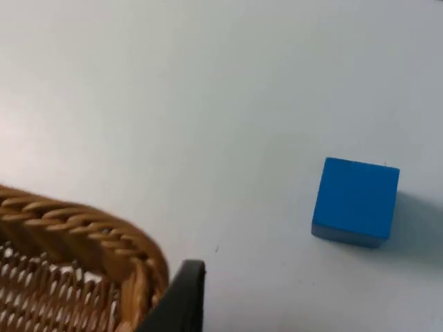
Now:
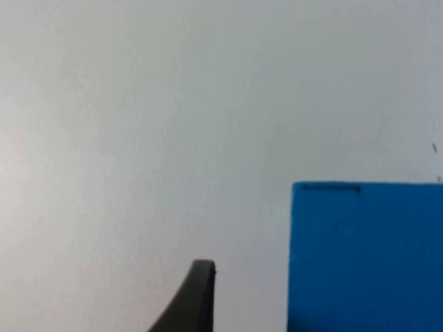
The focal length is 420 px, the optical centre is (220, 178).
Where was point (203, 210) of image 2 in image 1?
[281, 176]
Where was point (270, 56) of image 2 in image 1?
[326, 111]
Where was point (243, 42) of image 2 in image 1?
[314, 102]
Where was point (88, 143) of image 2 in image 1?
[228, 136]
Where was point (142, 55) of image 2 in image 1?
[262, 99]
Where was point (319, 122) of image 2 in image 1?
[343, 145]
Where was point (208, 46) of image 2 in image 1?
[296, 101]
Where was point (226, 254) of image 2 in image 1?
[289, 197]
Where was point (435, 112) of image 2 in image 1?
[396, 150]
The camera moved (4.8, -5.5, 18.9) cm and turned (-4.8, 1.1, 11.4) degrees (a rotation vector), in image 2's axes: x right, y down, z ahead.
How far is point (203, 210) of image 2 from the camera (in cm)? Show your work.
Same point in image 1: (281, 176)
Lens distortion: small
Corrected for the turn = (281, 176) rotated by (4.8, -1.1, -11.4) degrees = (268, 130)
Disparity in y = 130 − 210 = -80 px
Pixels from centre = 130 − 178 = -48 px
Depth = (focal length × move down − pixels from centre × move ahead) / disparity = (420 × (-5.5) − (-48) × 18.9) / (-80) = (-2310 − (-907.2)) / (-80) = -1402.8 / (-80) = 17.5 cm
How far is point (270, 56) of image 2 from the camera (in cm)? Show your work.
Same point in image 1: (326, 111)
Lens distortion: small
Corrected for the turn = (326, 111) rotated by (4.8, -1.1, -11.4) degrees = (300, 56)
Disparity in x = 300 − 270 = 30 px
Pixels from centre = 300 − 220 = 80 px
Depth = (focal length × move right − pixels from centre × move ahead) / disparity = (420 × 4.8 − 80 × 18.9) / 30 = (2016 − 1512) / 30 = 504 / 30 = 16.8 cm
